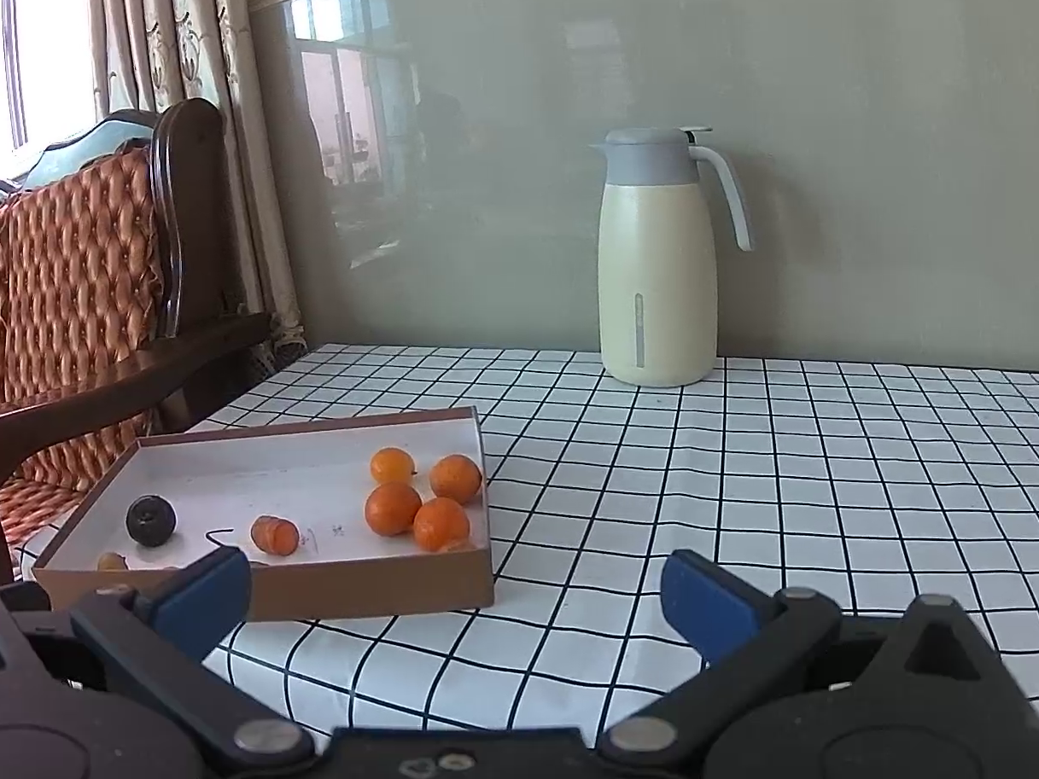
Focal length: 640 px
If the orange at pixel [389, 508] were in the middle of the frame, which direction, left or right, would the camera turn to put the dark round fruit at pixel [148, 515] there instead? Answer: left
Treating the image as a 2D array with row 0 at the bottom, is the orange at pixel [389, 508] in a lower-numbered row than the cream thermos jug at pixel [655, 261]? Answer: yes
Measuring x from the photo's centre, increasing to the left, is the dark round fruit at pixel [148, 515]'s horizontal error negative or positive? Answer: positive
Rotate the picture so its right edge becomes the top. Is the orange at pixel [389, 508] now above or below the cream thermos jug at pixel [655, 261]? Answer: below
